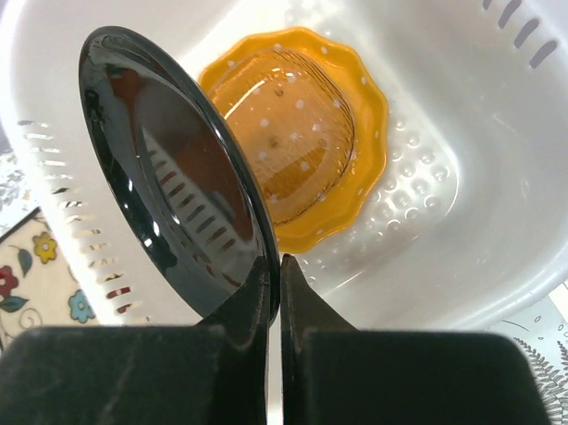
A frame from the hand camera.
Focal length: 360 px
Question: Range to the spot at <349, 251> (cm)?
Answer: Roughly 31.8 centimetres.

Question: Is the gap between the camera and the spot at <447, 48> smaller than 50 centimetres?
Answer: Yes

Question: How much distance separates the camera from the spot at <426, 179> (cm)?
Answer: That's 29.8 centimetres.

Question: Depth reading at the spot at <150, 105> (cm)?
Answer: Depth: 17.1 centimetres.

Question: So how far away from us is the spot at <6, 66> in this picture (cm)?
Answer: That's 25.8 centimetres.

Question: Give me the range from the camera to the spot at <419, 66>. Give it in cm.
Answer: The depth is 29.6 centimetres.

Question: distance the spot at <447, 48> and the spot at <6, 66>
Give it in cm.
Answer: approx 32.8 centimetres

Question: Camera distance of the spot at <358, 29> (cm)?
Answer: The camera is 31.6 centimetres from the spot at <358, 29>.

